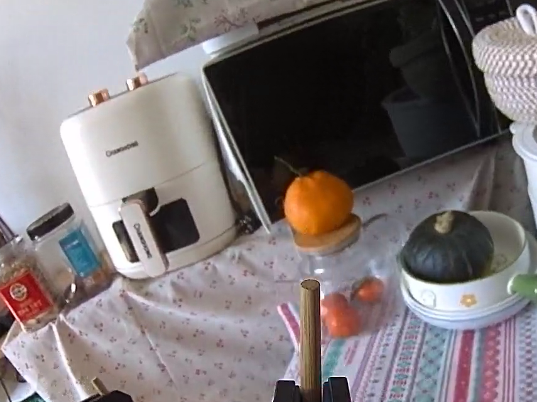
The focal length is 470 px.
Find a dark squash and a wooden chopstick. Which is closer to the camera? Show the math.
Dark squash: pixel (450, 248), depth: about 48.3 cm
Wooden chopstick: pixel (310, 383), depth: about 12.7 cm
Compare the depths: 12.7 < 48.3
Closer to the camera: wooden chopstick
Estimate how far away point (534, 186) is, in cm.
44.7
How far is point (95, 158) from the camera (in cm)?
63.2
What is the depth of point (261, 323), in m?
0.763
